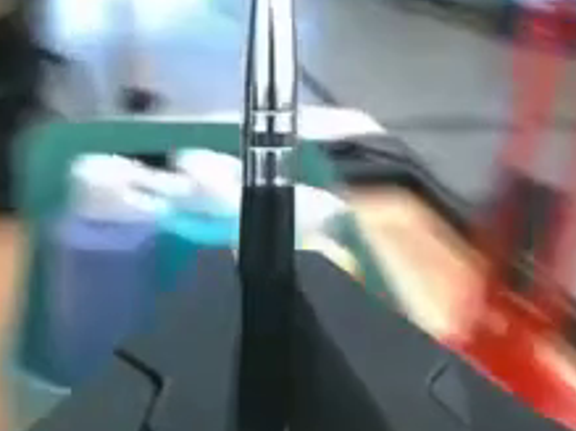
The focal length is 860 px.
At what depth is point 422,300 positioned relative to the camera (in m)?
0.626

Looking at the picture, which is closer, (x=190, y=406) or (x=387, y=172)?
(x=190, y=406)

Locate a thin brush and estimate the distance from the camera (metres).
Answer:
(266, 111), 0.101 metres

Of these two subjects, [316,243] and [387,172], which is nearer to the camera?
[316,243]

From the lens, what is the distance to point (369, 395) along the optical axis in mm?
72

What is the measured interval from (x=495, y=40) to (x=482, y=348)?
13.478ft

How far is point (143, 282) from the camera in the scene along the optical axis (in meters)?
0.397

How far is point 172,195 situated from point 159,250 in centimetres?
3.0

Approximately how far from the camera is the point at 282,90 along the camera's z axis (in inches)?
4.02

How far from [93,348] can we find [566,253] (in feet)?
0.784

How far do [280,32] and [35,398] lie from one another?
256mm

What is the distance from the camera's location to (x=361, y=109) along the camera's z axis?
10.907 feet

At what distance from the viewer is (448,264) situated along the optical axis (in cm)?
68.0

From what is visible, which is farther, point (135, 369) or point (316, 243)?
point (316, 243)

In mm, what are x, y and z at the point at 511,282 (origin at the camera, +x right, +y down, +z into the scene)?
(112, 33, 454)

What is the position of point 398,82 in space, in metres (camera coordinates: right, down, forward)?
(0.452, -0.562, 3.623)

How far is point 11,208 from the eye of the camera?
0.655m

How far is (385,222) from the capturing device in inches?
28.48
